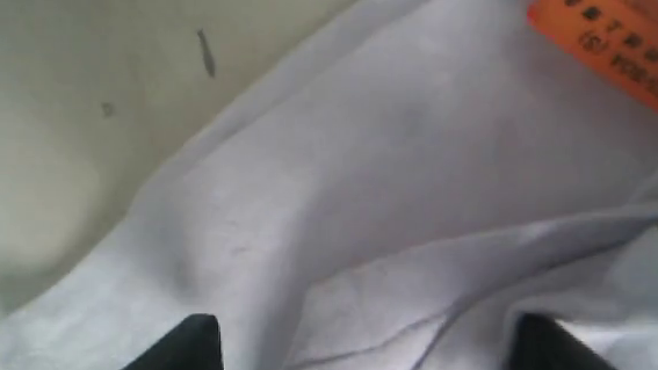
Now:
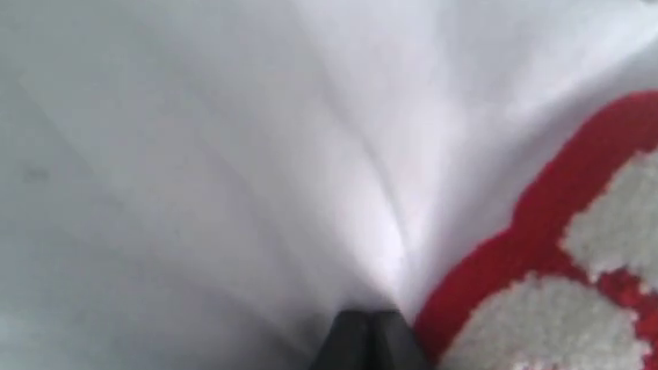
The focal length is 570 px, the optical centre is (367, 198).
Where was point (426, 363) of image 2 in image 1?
on the gripper
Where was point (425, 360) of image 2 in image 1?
on the gripper
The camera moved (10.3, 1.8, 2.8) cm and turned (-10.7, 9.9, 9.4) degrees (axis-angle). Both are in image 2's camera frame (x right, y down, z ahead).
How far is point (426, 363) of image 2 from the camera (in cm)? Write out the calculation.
In image 1: it moves with the camera, so can't triangulate
Depth ≈ 9.4 cm
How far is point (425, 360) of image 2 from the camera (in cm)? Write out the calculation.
In image 1: it moves with the camera, so can't triangulate
Depth ≈ 9.6 cm
